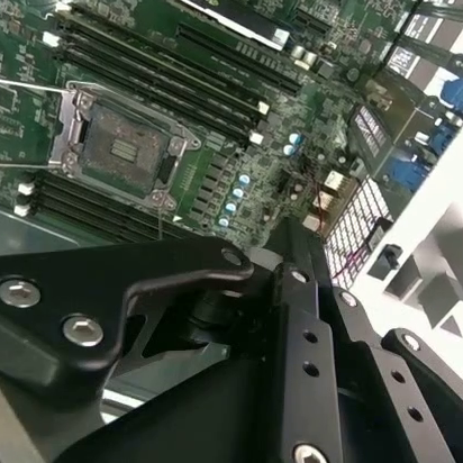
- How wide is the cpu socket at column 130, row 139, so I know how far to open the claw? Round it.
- Close to 3 inches.
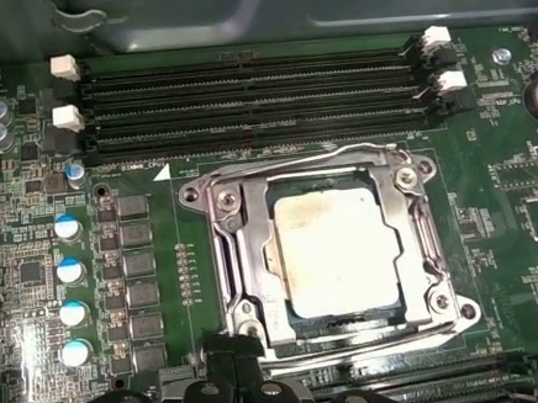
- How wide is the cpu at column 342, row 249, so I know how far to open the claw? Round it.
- Close to 2 inches.
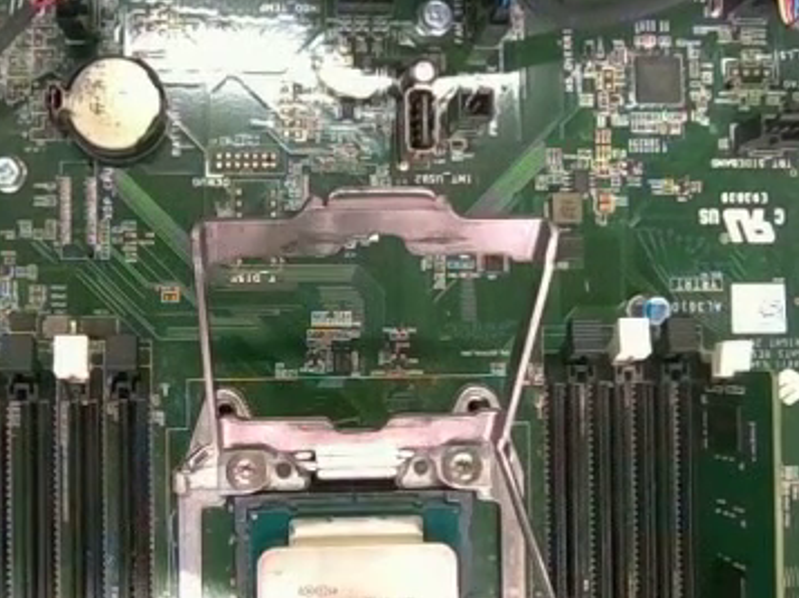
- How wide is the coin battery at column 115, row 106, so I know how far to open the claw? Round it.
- Close to 1 inch.
